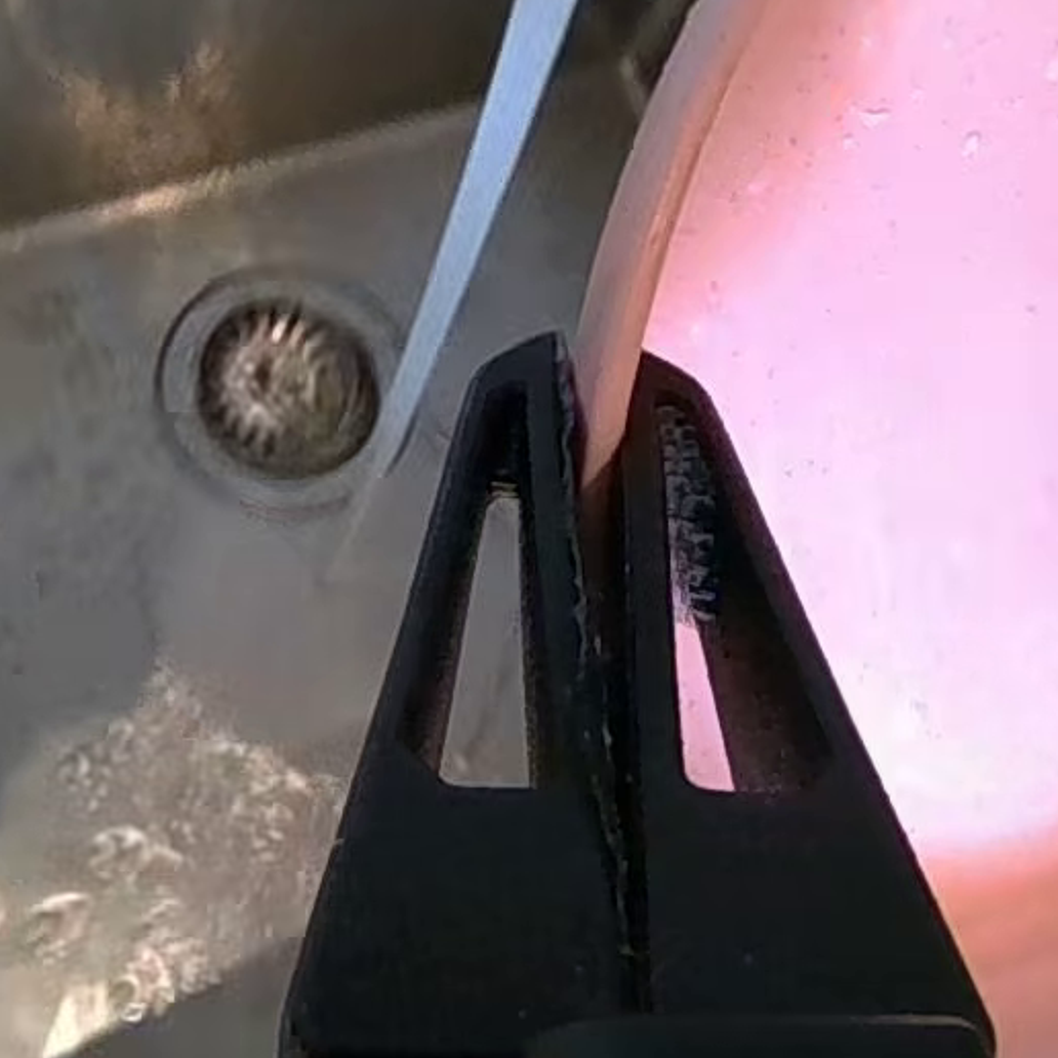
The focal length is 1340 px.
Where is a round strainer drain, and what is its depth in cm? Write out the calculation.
Position in the image: (277, 349)
Endpoints: (245, 498), (294, 276)
Size in the image = sqrt((294 - 245)**2 + (498 - 276)**2) = 227 px
Actual size ~ 11.1 cm
Depth = focal length * actual size / size in the image = 1340 * 11.1 / 227 = 65.5 cm
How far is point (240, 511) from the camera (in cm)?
59.3
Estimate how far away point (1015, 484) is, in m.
0.178
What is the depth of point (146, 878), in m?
0.531
